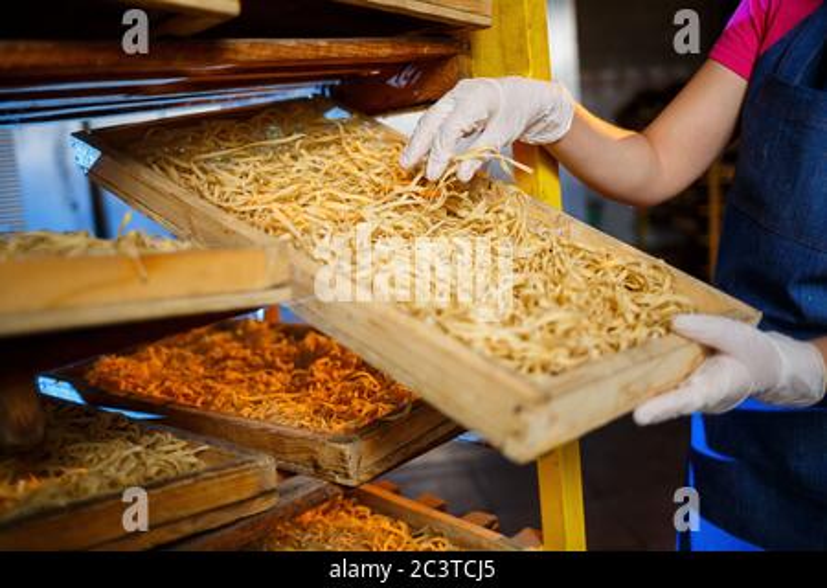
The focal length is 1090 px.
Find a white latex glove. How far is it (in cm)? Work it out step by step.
Position in the image: (489, 120)
Edge pixels: (405, 149), (570, 94)
Size in pixels = √((570 - 405)² + (149 - 94)²) = 174 px
Physical size ≈ 17.5 cm
Distance from the camera = focal length · physical size / size in pixels = 1090 · 17.5 / 174 = 109.6 cm
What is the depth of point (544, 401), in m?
0.813
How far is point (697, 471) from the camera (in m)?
1.347
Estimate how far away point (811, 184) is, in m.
1.183
